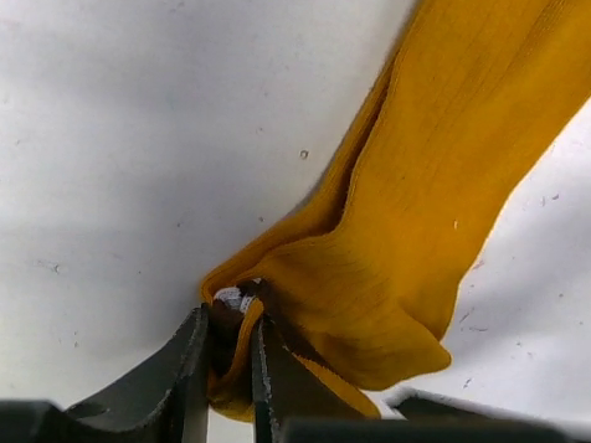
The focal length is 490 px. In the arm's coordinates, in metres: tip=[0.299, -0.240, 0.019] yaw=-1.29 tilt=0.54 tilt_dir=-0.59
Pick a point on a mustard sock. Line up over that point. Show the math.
Mustard sock: pixel (508, 46)
Where the gripper would land: (234, 321)
Gap right in the image ≈ 0.090 m
Gap up in the image ≈ 0.074 m
Image right, in the arm's axes = (cos(yaw), sin(yaw)) = (cos(-1.29), sin(-1.29)) = (0.277, -0.961)
Image up, in the arm's axes = (-sin(yaw), cos(yaw)) = (0.961, 0.277)
Move = gap right × image right + gap up × image up = 0.090 × (0.277, -0.961) + 0.074 × (0.961, 0.277) = (0.096, -0.066) m
Goal = tip + move = (0.299, -0.240) + (0.096, -0.066) = (0.395, -0.306) m
Length of the move = √(0.096² + (-0.066)²) = 0.116 m
Lined up already (within 0.02 m)? 0.116 ≥ 0.02, so no
